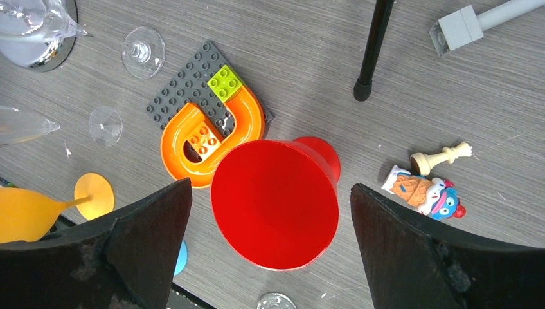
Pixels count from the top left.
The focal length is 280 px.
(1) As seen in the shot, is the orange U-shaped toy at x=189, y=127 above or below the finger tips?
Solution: above
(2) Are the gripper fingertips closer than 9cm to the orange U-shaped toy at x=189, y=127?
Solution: no
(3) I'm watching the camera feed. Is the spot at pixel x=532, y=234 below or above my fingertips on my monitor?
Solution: below
